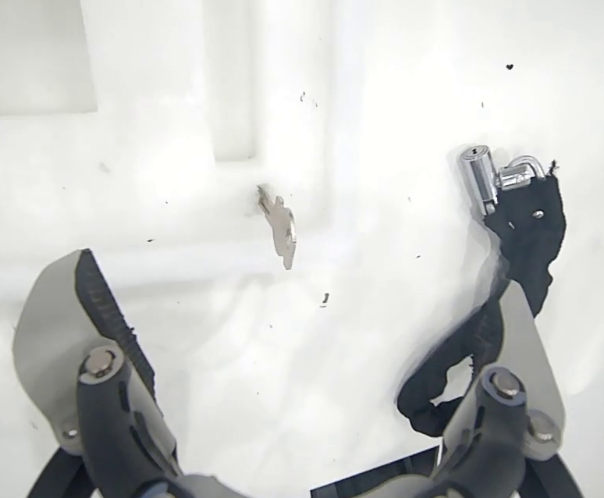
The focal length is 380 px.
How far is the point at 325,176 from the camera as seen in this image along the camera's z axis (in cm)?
19.6

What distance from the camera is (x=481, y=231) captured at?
28.8cm

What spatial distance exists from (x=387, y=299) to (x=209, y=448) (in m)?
0.18

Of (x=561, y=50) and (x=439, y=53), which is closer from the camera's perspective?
(x=439, y=53)

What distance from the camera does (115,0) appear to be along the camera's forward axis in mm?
142

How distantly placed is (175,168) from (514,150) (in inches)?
9.31

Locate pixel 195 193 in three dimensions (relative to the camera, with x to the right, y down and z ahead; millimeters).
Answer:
(-50, -26, 177)

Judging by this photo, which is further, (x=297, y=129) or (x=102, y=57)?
(x=297, y=129)

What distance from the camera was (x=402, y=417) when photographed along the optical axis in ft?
1.13

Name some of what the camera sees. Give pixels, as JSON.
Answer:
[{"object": "key", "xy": [279, 229]}]

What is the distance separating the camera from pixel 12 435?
23.0cm

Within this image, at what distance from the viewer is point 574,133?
0.28 meters

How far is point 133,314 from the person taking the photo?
0.23m

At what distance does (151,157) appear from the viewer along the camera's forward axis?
0.544 feet

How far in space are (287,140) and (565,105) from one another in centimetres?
22.5

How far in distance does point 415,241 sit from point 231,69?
172mm

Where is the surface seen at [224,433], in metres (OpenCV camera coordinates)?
(-0.061, 0.144, 0.284)

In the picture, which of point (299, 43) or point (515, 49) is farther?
point (515, 49)
